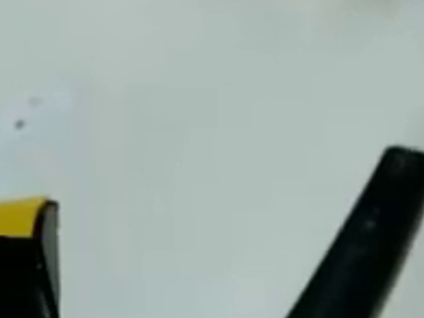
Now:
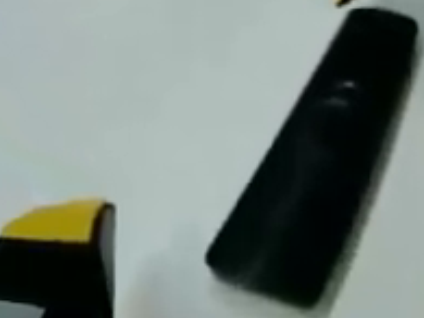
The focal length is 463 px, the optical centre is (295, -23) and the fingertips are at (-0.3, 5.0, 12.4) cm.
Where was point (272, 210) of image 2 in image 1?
[327, 287]
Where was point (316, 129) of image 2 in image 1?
[357, 238]
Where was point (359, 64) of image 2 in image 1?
[388, 196]
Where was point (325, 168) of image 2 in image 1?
[363, 259]
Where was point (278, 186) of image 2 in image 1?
[331, 272]
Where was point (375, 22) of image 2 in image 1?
[401, 162]
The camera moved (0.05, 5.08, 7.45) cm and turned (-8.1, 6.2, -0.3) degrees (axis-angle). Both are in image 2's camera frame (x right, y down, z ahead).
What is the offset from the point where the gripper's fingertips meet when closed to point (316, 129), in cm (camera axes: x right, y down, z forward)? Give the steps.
Same point in image 1: (357, 238)
Lens distortion: too large to triangulate
Depth by eye: about 16.7 cm
Right of the camera: about 0.8 cm
Down from the camera: about 5.7 cm
Offset = (right, down, depth) - fingertips = (0.8, 5.7, 16.7) - (-0.3, 5.0, 12.4) = (1.1, 0.7, 4.3) cm
If I closed now, would that point be between the fingertips? no
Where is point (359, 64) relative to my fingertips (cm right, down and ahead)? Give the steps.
Same point in image 1: (388, 196)
Lens distortion: too large to triangulate
Depth by eye: about 19.9 cm
Right of the camera = (x - centre x) * depth / focal length = (359 - 295) * 19.9 / 463 = 2.8 cm
Down from the camera = (y - centre y) * depth / focal length = (64 - (-23)) * 19.9 / 463 = 3.7 cm
Offset = (right, down, depth) - fingertips = (2.8, 3.7, 19.9) - (-0.3, 5.0, 12.4) = (3.1, -1.3, 7.5) cm
If I closed now, would that point be between the fingertips? no
